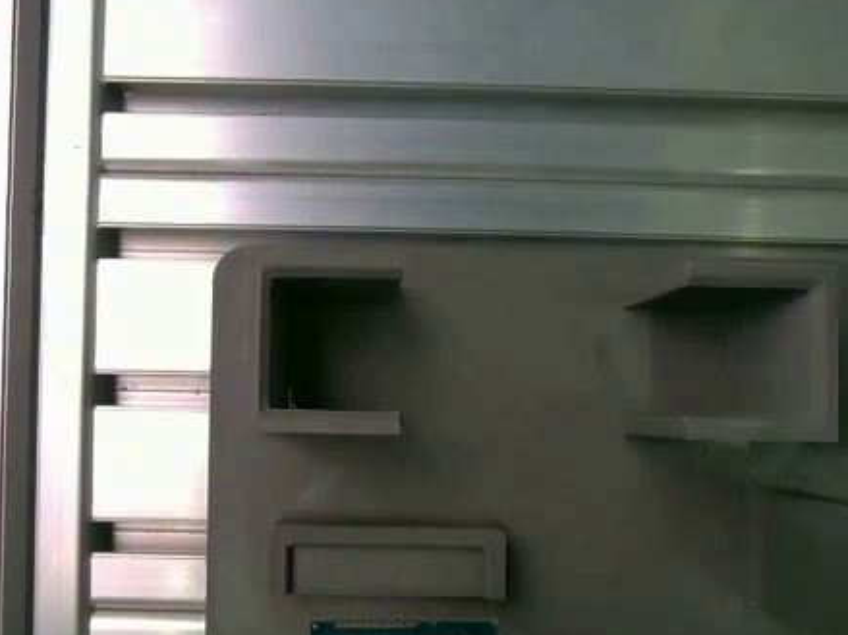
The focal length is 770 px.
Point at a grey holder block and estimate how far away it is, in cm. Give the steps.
Position in the image: (734, 336)
Edge pixels: (640, 350), (837, 350)
Size in pixels = 837 − 640 = 197 px
Real size ≈ 4.8 cm
Depth = focal length × real size ÷ size in pixels = 770 × 4.8 ÷ 197 = 18.8 cm
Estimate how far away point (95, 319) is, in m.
0.208
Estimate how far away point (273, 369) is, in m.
0.167
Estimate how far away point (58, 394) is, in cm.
20.6
